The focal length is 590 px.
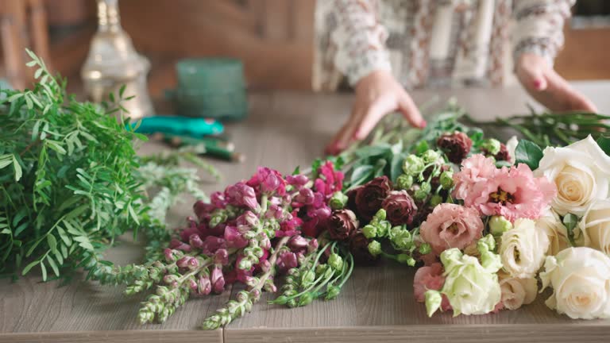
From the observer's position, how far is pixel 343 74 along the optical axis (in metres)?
1.37

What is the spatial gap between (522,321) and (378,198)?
7.9 inches

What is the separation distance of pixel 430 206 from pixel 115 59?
79cm

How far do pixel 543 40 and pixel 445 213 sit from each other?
76 cm

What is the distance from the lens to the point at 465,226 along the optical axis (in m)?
0.61

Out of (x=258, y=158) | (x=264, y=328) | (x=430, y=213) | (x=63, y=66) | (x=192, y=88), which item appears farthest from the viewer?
(x=63, y=66)

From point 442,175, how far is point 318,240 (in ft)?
0.53

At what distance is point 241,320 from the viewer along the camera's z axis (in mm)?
591

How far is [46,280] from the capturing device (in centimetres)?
67

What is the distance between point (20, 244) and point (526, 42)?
102cm

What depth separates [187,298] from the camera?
2.04ft

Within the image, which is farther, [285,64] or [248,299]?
[285,64]

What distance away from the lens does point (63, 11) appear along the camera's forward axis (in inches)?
133

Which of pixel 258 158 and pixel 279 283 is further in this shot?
pixel 258 158

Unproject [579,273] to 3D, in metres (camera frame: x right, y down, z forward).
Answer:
(0.26, 0.10, 0.55)

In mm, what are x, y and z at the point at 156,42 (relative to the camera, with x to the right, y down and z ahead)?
(-908, -791, 3604)

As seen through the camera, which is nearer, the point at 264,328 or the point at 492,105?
the point at 264,328

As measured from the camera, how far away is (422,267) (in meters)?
0.63

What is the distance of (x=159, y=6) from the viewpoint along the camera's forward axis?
3.54 metres

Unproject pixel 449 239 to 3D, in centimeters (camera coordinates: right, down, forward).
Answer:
(15, 7, 61)

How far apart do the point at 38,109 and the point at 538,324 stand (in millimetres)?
609

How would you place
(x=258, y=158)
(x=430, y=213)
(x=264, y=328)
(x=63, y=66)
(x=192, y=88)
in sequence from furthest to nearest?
1. (x=63, y=66)
2. (x=192, y=88)
3. (x=258, y=158)
4. (x=430, y=213)
5. (x=264, y=328)

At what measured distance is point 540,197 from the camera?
0.59 m
